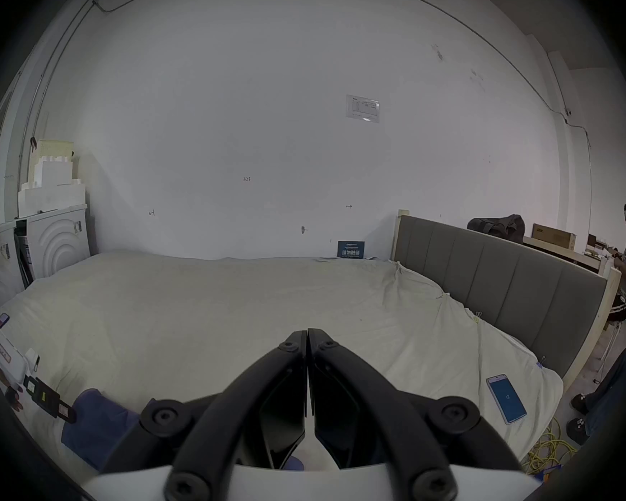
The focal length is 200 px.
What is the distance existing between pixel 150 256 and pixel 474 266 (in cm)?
163.4

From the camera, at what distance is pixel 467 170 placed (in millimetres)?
1263

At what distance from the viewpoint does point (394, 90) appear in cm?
102.7

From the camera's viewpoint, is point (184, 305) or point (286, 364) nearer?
point (286, 364)

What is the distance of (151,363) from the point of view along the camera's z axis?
0.331 m

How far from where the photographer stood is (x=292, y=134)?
103.8 centimetres

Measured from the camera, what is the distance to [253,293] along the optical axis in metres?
0.738

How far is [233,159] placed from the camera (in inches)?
40.33

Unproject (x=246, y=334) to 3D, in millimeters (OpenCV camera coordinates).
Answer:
(-180, 230, 513)

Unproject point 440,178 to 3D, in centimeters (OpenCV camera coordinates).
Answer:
(92.9, -51.8, 124.2)

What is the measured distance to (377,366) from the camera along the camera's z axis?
0.427 meters

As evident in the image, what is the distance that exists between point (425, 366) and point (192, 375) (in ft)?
1.794

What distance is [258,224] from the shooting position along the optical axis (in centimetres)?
114.6

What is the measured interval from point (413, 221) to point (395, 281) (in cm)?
38.3

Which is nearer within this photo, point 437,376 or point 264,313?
point 437,376

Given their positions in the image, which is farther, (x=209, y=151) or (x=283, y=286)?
(x=209, y=151)

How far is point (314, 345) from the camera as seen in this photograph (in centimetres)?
8.7

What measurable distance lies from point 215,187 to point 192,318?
0.791 m

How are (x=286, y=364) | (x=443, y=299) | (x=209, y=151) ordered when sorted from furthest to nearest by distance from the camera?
(x=209, y=151)
(x=443, y=299)
(x=286, y=364)

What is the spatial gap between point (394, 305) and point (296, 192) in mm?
794

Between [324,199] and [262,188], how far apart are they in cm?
36.9

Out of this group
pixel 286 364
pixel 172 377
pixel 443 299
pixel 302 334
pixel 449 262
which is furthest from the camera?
pixel 449 262

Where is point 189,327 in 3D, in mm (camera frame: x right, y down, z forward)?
(-353, 223, 491)
